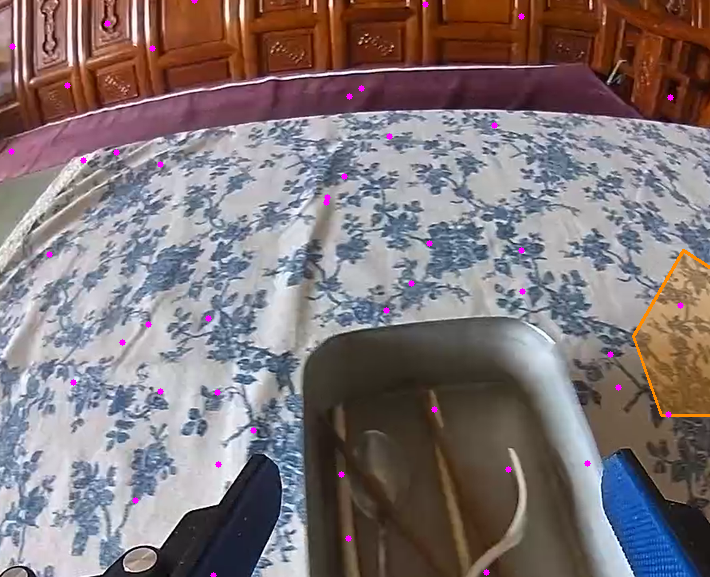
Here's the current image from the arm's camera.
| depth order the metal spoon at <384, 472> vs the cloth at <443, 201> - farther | the cloth |
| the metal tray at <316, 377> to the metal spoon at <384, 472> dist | 60 mm |
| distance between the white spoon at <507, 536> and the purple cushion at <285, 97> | 960 mm |
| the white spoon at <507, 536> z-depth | 203 mm |
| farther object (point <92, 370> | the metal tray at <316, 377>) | point <92, 370> |
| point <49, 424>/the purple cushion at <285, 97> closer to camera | point <49, 424> |
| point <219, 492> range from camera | 238 mm |
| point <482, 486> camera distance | 224 mm |
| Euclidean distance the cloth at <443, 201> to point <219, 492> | 302 mm |
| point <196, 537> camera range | 79 mm |
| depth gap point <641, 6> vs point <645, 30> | 193 mm |
